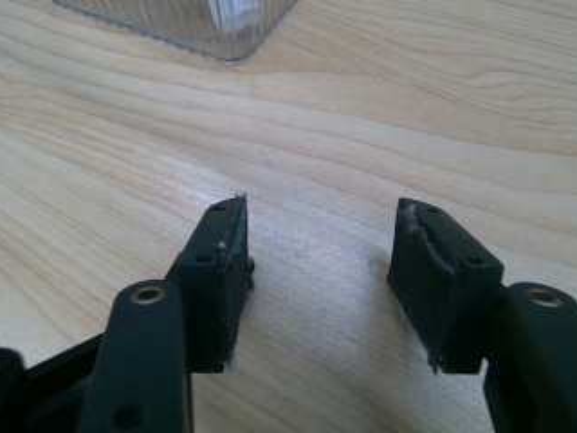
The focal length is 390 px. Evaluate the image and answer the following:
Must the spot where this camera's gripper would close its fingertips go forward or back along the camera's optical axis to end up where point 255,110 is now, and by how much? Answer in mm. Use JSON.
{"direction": "forward", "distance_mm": 28}

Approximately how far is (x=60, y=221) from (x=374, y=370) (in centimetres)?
10.1

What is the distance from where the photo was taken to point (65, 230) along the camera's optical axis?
11.7 cm

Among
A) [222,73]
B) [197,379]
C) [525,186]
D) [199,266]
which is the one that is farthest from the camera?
[222,73]

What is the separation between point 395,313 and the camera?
10.5 centimetres

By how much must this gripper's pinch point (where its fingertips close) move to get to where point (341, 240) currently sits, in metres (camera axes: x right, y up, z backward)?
(0.006, -0.001, -0.003)

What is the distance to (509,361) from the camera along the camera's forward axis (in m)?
0.064

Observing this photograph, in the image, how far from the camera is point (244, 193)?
0.405 feet

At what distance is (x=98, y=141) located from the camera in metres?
0.134

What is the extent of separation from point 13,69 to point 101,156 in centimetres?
6.2

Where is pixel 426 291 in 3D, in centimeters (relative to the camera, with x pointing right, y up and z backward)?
(2.8, -1.5, -7.9)

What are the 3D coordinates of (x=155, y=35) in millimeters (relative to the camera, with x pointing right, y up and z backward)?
(-53, 73, -156)

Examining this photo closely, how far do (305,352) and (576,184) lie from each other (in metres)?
0.102

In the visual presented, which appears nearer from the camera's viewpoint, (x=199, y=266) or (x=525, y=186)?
(x=199, y=266)

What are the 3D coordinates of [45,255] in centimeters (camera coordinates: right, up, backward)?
(-7.1, -1.1, -11.4)

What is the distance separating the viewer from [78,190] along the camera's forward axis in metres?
0.124

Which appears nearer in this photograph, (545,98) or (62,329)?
(62,329)

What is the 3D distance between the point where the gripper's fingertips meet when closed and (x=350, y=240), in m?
0.010

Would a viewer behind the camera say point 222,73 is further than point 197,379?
Yes

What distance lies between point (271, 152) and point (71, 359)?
87 millimetres

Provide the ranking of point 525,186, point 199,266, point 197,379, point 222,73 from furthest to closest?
point 222,73, point 525,186, point 197,379, point 199,266

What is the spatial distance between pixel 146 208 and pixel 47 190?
0.111 ft

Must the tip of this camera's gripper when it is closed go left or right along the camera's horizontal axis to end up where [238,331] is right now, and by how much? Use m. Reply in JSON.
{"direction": "left", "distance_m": 0.022}

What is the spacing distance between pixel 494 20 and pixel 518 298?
0.147 meters

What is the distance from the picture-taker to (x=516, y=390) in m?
0.061

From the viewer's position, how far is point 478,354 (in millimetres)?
74

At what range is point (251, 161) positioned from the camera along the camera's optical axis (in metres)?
0.129
